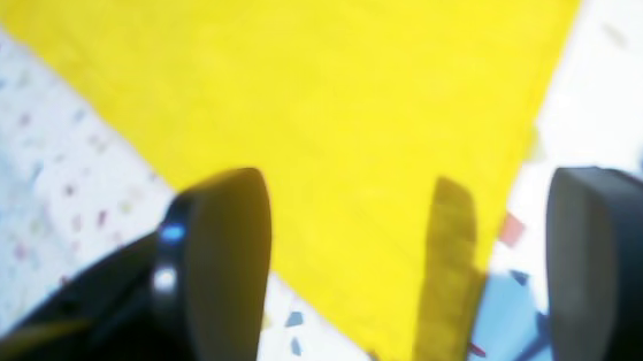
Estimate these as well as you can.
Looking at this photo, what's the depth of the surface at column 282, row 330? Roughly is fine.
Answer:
Roughly 259 mm from the viewpoint.
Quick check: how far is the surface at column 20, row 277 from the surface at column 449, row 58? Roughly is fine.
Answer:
Somewhere around 376 mm.
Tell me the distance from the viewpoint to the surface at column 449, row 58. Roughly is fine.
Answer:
Roughly 189 mm.
